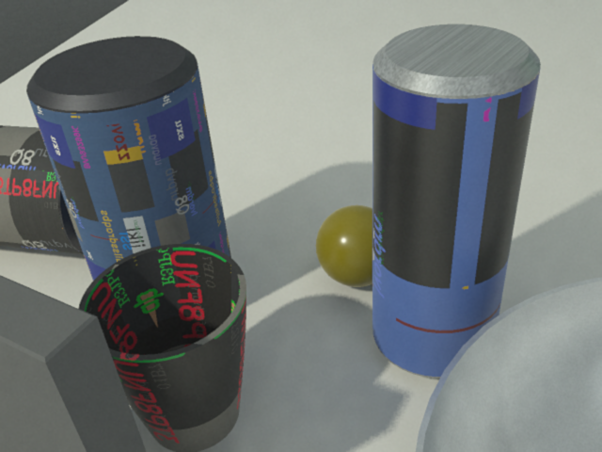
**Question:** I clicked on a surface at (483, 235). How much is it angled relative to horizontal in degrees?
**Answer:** 90°.

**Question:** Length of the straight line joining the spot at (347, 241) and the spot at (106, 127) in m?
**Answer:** 0.118 m.

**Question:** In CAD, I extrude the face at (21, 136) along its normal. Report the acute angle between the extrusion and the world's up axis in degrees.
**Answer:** 0°.

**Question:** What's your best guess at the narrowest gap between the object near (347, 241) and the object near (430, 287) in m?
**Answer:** 0.007 m.

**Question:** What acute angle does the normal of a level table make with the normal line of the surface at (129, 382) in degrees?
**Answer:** 82°.

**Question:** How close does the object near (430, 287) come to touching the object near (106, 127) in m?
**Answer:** 0.071 m.

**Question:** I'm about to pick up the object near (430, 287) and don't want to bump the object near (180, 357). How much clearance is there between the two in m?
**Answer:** 0.053 m.

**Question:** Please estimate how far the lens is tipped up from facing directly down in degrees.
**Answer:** 53°.

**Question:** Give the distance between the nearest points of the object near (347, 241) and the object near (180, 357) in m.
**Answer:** 0.064 m.

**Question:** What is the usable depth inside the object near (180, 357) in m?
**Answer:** 0.062 m.

